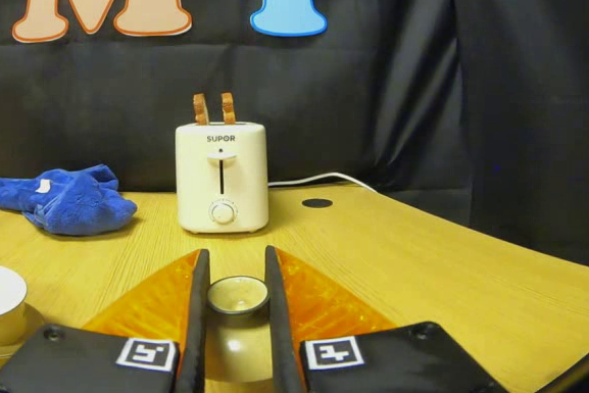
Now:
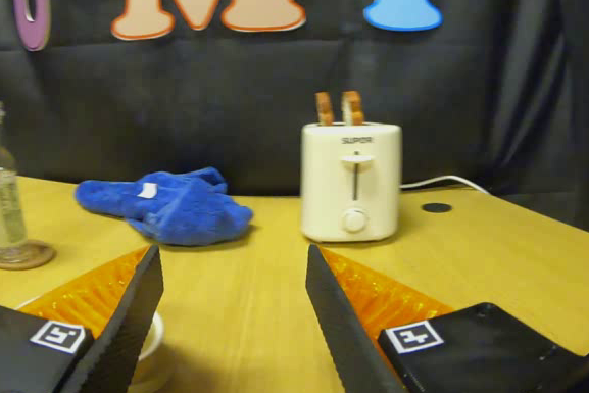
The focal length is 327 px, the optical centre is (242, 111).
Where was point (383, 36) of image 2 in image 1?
[267, 41]
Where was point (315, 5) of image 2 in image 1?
[205, 11]
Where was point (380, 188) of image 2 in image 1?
[246, 183]
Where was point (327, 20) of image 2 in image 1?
[214, 26]
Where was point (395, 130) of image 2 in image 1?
[259, 129]
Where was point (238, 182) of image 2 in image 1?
[129, 179]
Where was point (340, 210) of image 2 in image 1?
[209, 203]
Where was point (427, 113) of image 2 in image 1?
[308, 114]
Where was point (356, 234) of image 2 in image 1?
[226, 225]
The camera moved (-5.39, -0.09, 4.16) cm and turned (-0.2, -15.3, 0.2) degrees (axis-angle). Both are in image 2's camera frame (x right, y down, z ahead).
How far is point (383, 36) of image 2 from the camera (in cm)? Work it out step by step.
Same point in image 1: (267, 41)
Lens distortion: too large to triangulate
Depth ≈ 58.7 cm
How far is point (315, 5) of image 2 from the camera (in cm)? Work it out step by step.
Same point in image 1: (205, 11)
Lens distortion: too large to triangulate
Depth ≈ 60.3 cm
